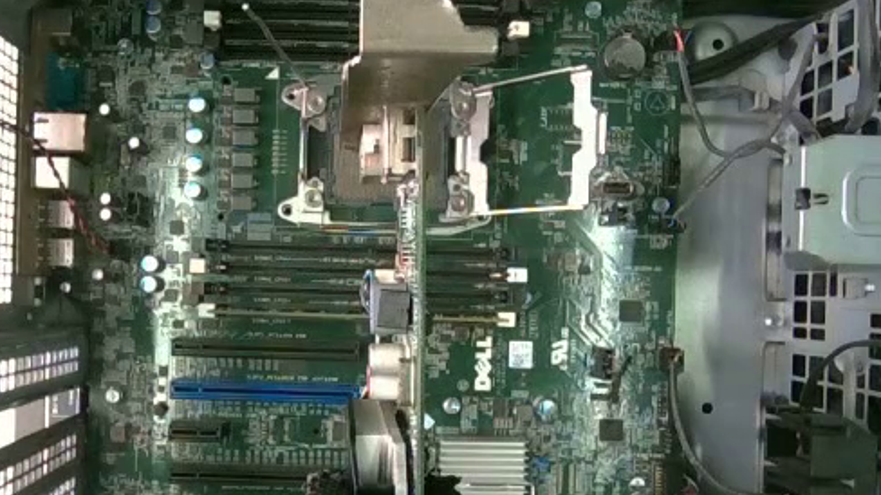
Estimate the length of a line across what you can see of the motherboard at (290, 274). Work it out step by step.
Physical size ≈ 29.4 cm
Opposite edges: (49, 274), (672, 274)
Size in pixels = 672 − 49 = 623 px
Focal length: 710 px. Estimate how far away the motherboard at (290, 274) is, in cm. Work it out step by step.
Distance from the camera = focal length × physical size / size in pixels = 710 × 29.4 / 623 = 33.5 cm
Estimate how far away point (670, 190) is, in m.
0.338
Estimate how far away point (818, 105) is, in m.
0.329
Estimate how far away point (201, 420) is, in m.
0.339
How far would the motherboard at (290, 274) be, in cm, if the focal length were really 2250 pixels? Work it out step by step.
Distance from the camera = focal length × physical size / size in pixels = 2250 × 29.4 / 623 = 106.2 cm
